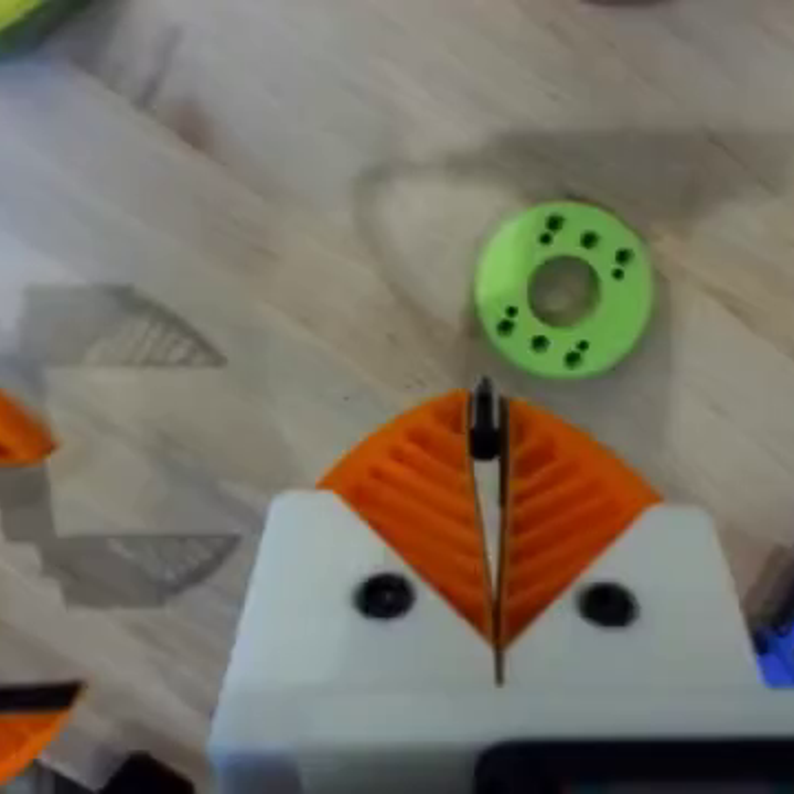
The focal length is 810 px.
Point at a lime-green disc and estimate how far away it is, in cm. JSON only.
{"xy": [565, 287], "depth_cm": 41.8}
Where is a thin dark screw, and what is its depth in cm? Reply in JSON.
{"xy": [486, 420], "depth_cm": 18.2}
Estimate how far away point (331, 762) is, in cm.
10.0
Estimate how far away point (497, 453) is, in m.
0.182
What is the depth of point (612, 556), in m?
0.148
